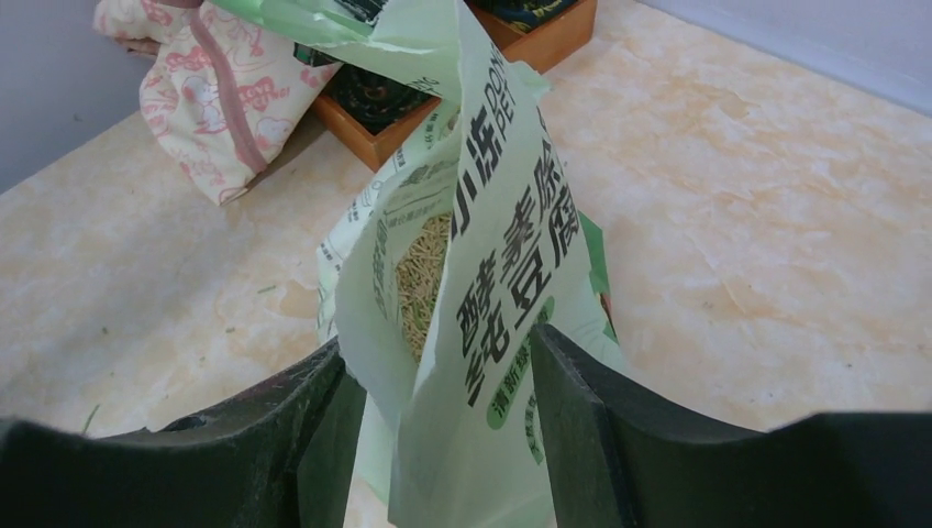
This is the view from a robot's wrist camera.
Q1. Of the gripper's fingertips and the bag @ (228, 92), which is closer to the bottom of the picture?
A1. The gripper's fingertips are closer to the bottom edge than the bag @ (228, 92).

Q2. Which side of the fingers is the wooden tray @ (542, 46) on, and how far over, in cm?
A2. I'd say 7.5 centimetres to the right.

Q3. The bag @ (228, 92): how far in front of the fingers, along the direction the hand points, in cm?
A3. 27.9 centimetres forward.

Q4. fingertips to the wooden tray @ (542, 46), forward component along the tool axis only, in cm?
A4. Roughly 35.4 centimetres.

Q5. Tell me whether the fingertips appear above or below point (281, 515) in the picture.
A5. In the picture, the fingertips are above point (281, 515).

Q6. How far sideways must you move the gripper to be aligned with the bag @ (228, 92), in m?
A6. It comes to 0.191 metres to the left.

